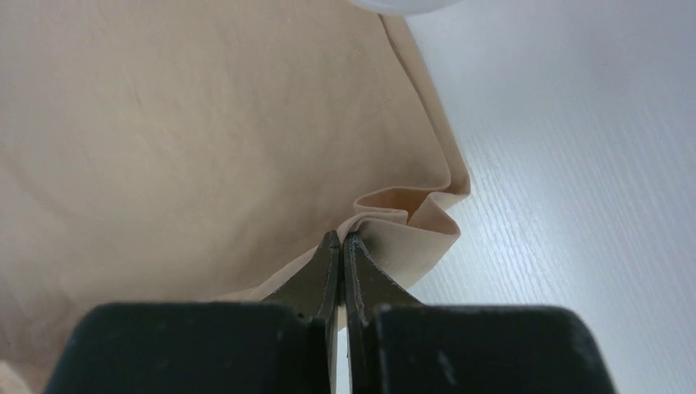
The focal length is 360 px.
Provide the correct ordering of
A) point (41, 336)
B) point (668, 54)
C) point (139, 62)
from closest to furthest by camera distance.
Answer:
point (668, 54)
point (139, 62)
point (41, 336)

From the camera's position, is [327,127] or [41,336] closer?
[327,127]

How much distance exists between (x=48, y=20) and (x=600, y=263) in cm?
42.0

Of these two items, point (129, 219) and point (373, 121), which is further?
point (129, 219)

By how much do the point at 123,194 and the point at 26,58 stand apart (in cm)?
13.3

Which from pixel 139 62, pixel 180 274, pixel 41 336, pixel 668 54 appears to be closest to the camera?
pixel 668 54

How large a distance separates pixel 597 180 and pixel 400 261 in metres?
0.13

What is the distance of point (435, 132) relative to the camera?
8.52 inches

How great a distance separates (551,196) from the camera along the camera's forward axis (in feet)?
0.68

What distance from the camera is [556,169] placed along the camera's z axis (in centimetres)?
20.4

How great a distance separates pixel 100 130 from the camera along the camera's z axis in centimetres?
27.6

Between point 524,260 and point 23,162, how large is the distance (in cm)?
40.3

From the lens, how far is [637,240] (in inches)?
7.90

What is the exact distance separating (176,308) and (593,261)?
240 mm

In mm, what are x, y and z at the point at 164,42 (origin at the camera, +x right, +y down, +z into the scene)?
(-128, -111, 249)

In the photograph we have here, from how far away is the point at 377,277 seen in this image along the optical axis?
0.09 m

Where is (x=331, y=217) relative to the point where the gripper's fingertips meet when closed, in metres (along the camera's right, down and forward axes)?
(-0.009, -0.004, 0.093)

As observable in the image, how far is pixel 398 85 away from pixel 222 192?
0.14 m

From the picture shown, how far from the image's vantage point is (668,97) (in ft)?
0.61

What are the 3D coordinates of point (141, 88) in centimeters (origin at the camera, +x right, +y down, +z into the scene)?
(-15.1, -8.2, 26.0)

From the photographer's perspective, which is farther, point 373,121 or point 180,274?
point 180,274

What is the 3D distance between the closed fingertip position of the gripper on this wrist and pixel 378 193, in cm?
8.4

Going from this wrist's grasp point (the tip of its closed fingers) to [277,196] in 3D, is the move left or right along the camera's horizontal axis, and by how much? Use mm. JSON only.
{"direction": "left", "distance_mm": 48}

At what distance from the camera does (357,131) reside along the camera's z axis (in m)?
0.23

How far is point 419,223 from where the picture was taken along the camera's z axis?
7.68 inches

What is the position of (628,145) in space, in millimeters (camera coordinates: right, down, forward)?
(155, -29, 193)

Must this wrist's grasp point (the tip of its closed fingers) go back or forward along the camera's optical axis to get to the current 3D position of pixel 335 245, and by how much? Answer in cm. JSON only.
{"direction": "back", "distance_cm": 2.6}
